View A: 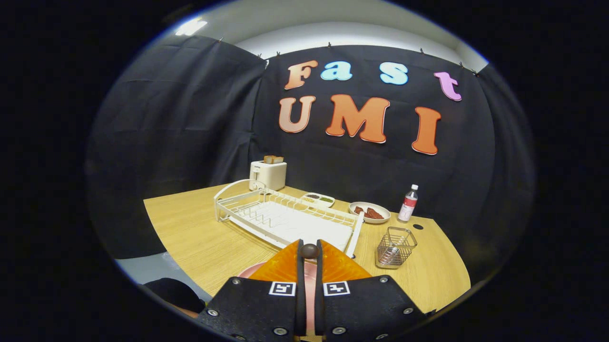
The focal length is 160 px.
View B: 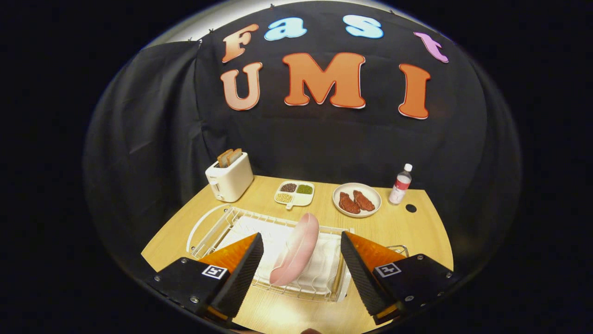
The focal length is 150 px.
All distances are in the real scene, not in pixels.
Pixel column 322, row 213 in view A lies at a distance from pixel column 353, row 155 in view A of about 0.420 m.
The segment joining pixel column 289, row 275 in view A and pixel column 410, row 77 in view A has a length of 1.079 m.
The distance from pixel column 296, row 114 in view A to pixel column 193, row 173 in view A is 0.794 m.
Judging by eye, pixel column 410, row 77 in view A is 0.567 m from the camera.
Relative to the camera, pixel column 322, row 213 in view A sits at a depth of 0.551 m.
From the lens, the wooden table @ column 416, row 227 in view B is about 0.380 m away.
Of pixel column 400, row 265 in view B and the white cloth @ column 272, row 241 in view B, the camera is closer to pixel column 400, row 265 in view B.
